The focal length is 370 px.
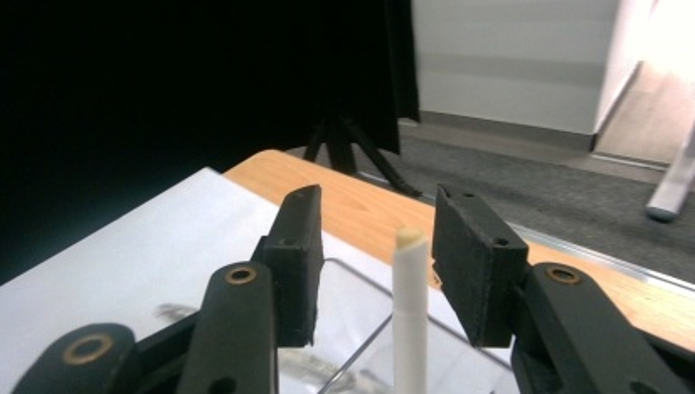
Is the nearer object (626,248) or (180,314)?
(180,314)

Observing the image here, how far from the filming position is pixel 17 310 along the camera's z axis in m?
0.339

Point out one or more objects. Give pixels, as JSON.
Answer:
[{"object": "slim white pen-like stick", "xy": [409, 314]}]

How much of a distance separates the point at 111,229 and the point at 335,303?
30.3cm

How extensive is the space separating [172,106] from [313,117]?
0.555 meters

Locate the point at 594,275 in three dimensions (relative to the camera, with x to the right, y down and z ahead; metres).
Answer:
(0.184, 0.058, 0.272)

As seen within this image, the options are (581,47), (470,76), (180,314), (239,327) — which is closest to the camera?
(239,327)

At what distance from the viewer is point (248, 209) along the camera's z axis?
39.9cm

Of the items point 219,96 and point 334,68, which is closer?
point 219,96

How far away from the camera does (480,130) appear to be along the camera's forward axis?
1.613m

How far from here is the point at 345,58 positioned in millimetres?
1225

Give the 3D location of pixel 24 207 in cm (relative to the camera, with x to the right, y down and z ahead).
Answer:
(-57.1, 1.9, 63.8)

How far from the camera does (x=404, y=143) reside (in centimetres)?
169.5

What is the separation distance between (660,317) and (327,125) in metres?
1.243

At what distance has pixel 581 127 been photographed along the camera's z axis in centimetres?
135.6

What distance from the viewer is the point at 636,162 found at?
50.21 inches

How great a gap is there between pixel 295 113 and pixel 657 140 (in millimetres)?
1323

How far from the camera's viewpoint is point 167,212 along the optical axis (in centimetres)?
42.4
